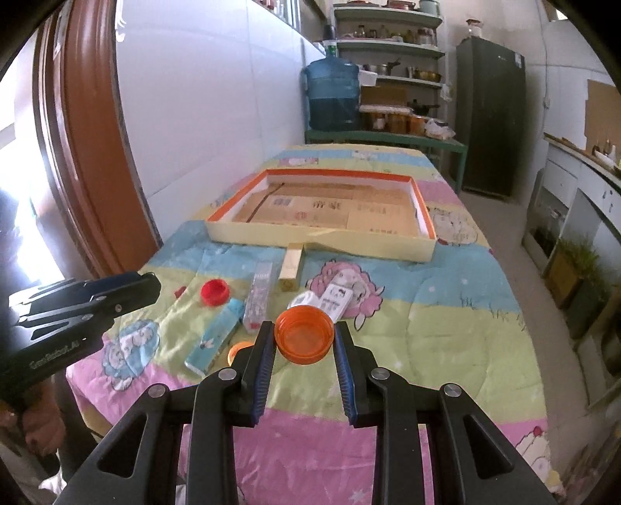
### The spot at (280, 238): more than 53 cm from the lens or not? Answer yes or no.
No.

